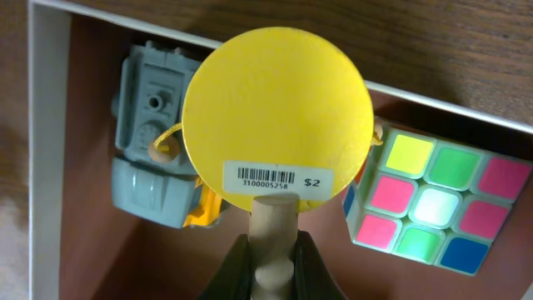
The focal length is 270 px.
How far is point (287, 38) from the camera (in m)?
0.068
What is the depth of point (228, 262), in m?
0.071
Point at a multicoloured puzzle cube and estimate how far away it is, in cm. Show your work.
Pixel: (431, 195)
Endpoints: (417, 261), (449, 142)
Size in the image = sqrt((449 - 417)^2 + (261 - 142)^2) = 123 px
Physical size ≈ 5.7 cm
Depth = focal length * physical size / size in the image = 270 * 5.7 / 123 = 12.5 cm
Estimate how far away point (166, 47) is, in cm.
11.1
